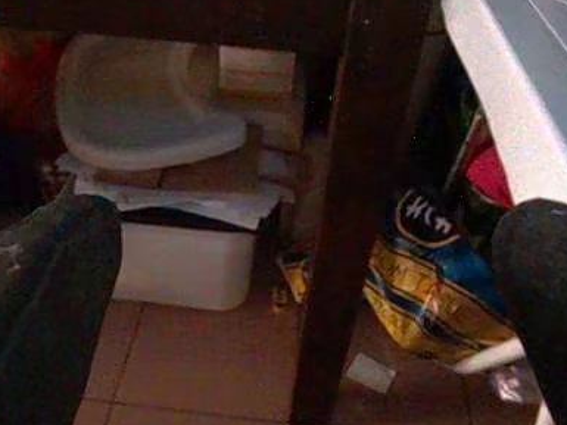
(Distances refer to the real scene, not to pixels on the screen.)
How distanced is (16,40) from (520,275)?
1.001 metres

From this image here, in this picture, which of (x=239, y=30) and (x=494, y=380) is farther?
(x=494, y=380)

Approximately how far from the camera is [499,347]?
2.519 ft

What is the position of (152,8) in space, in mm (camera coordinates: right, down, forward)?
(-95, -148, 426)

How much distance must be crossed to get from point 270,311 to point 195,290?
16.2 centimetres

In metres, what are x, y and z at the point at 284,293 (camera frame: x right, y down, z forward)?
(0.002, 0.138, 1.028)

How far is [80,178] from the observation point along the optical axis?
831mm

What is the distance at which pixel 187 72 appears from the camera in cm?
95.4

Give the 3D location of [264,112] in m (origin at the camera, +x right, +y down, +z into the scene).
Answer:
(-0.030, -0.153, 0.909)

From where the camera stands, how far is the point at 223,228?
2.764 feet

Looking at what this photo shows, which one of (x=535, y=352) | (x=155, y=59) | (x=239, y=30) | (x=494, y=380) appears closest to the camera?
(x=535, y=352)

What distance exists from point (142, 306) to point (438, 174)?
54.1 centimetres

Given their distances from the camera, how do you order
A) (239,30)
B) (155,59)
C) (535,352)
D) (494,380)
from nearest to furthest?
1. (535,352)
2. (239,30)
3. (494,380)
4. (155,59)

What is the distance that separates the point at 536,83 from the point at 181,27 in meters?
0.276

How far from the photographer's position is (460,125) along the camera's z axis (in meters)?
0.915

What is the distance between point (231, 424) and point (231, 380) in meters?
0.072

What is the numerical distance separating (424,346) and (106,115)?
1.833 ft

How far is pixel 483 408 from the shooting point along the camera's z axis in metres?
0.932

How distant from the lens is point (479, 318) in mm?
808

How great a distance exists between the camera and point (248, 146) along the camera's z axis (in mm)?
888

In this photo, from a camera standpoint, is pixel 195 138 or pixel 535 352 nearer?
pixel 535 352

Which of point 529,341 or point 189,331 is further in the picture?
point 189,331

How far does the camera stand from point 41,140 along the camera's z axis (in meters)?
0.971
